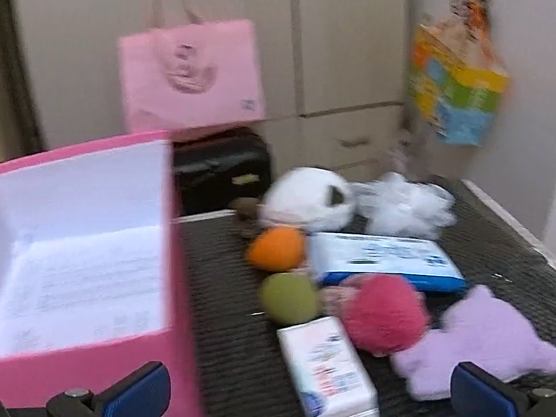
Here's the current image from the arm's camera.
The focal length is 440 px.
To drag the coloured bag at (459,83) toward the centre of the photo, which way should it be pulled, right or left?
Left.
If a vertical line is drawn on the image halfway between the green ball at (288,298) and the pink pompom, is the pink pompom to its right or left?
Right.
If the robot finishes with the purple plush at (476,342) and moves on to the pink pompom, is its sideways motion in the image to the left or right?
Left.
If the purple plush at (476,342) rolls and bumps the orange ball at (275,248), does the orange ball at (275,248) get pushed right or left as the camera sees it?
Left.
